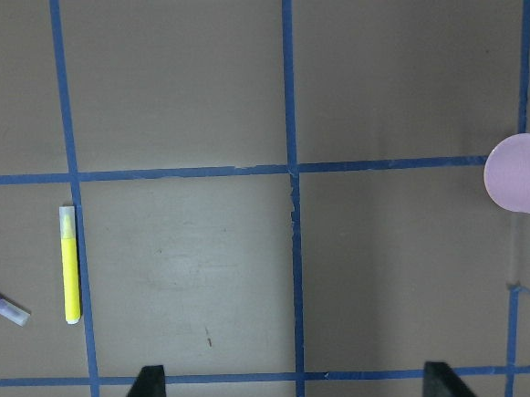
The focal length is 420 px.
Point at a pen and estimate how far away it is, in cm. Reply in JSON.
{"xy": [67, 212], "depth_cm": 46.1}
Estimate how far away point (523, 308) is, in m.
0.473
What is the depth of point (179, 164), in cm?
45.9
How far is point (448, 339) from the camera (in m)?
0.480
